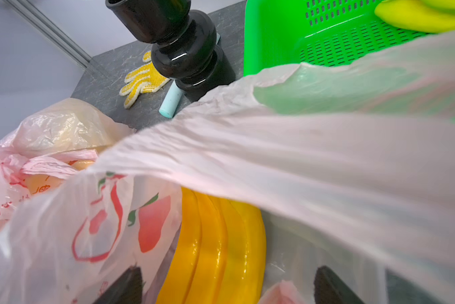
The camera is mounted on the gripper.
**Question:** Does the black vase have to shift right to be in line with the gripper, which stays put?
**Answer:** yes

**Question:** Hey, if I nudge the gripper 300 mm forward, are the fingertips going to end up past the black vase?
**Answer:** yes

